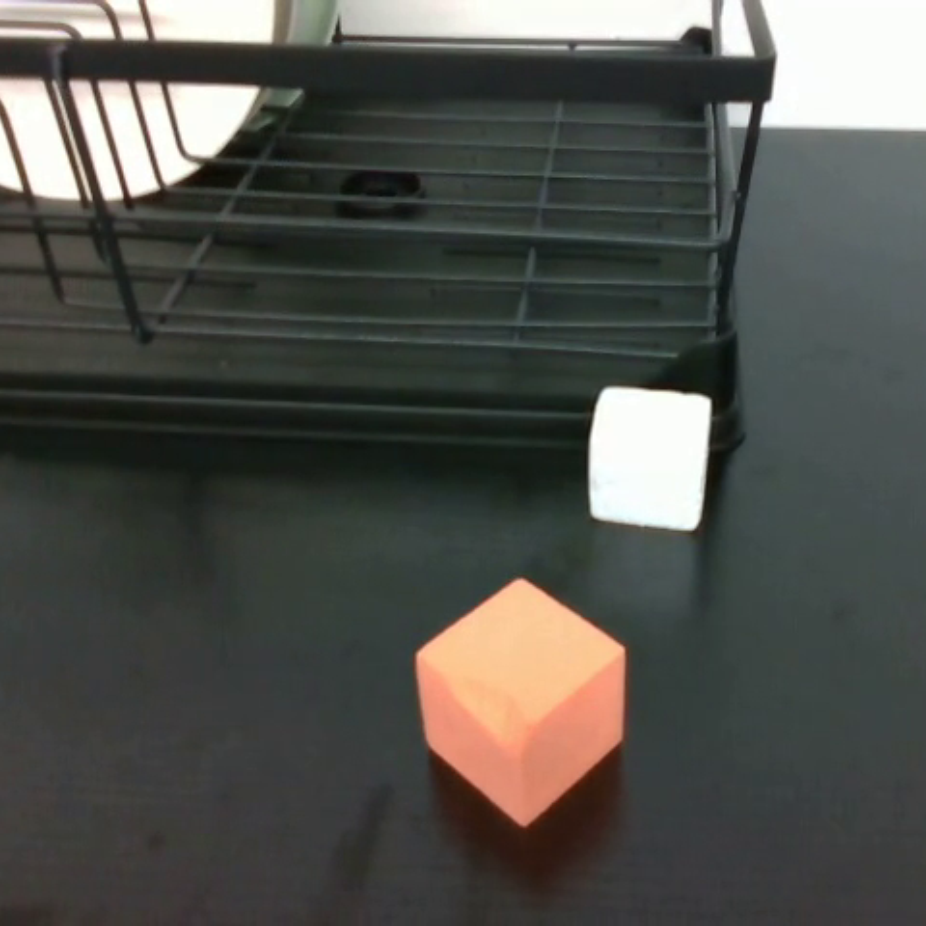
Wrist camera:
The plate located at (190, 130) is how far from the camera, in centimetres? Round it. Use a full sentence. Along the camera's viewing axis, the plate located at (190, 130) is 50 cm out.
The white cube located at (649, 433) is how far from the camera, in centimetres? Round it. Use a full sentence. Along the camera's viewing axis, the white cube located at (649, 433) is 36 cm out.
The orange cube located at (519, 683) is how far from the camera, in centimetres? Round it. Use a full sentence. Along the camera's viewing axis, the orange cube located at (519, 683) is 27 cm out.
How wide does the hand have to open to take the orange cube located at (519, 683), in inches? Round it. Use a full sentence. The width across the orange cube located at (519, 683) works out to 2 in.
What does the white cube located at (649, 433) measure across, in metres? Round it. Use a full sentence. The white cube located at (649, 433) is roughly 0.04 m across.
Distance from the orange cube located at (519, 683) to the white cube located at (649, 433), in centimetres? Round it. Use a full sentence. The distance of the white cube located at (649, 433) from the orange cube located at (519, 683) is about 11 cm.
